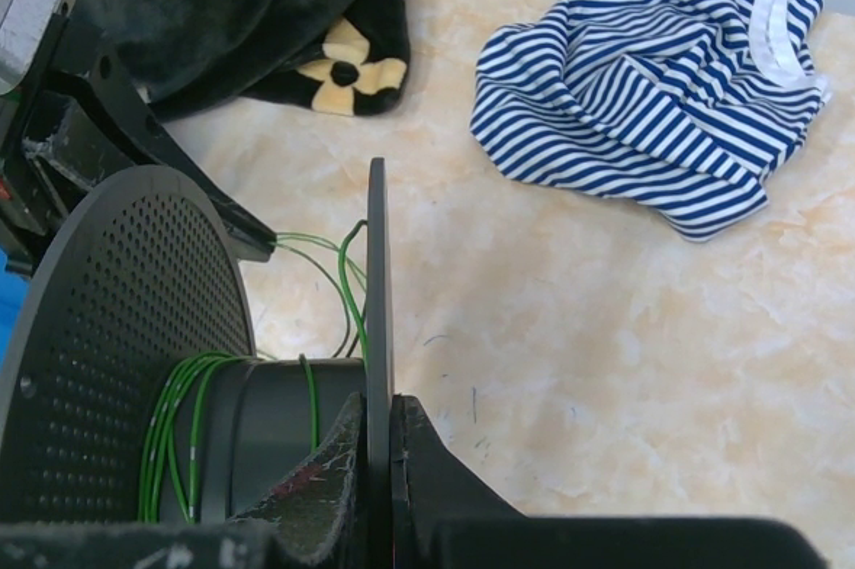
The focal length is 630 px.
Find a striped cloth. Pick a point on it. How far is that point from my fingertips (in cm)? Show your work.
Where the fingertips would meet: pixel (389, 406), depth ≈ 14.9 cm
Striped cloth: pixel (652, 96), depth ≈ 40.9 cm
Ahead = object depth - fingertip depth = 40.9 - 14.9 = 26.0 cm
Right of the fingertips ≈ 16.5 cm
Down from the fingertips ≈ -16.6 cm
Distance = √(ahead² + right² + down²) = √(26.0² + 16.5² + (-16.6)²) = 35.0 cm
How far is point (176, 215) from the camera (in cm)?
18.2
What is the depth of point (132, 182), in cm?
16.0
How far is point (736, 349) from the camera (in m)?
0.40
